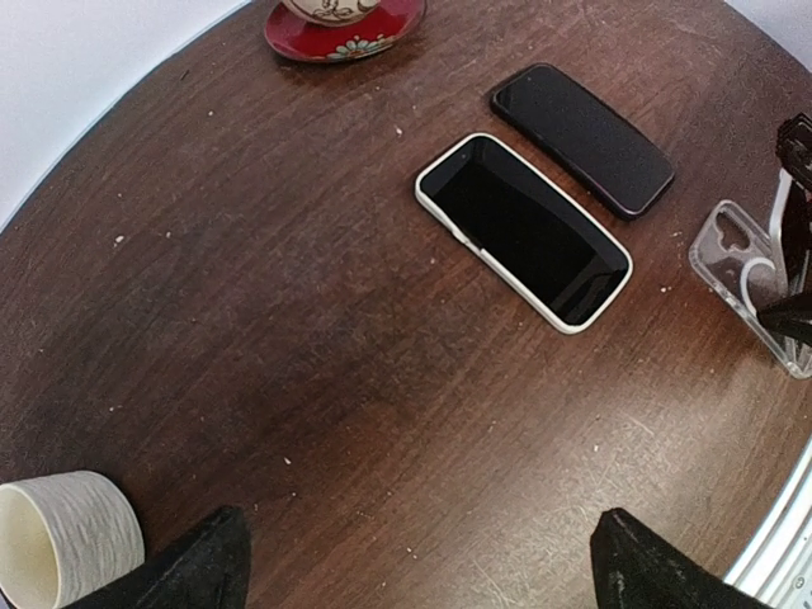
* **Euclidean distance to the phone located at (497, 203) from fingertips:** 23.2 centimeters
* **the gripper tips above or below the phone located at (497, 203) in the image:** below
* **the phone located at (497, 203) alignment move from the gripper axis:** right by 5.1 centimeters, up by 4.2 centimeters
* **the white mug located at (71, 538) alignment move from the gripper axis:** left by 20.8 centimeters, down by 10.6 centimeters
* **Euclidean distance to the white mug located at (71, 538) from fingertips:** 23.7 centimeters
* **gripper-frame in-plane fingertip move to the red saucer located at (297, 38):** left by 11.7 centimeters, up by 18.8 centimeters
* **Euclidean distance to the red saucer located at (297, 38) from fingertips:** 41.1 centimeters
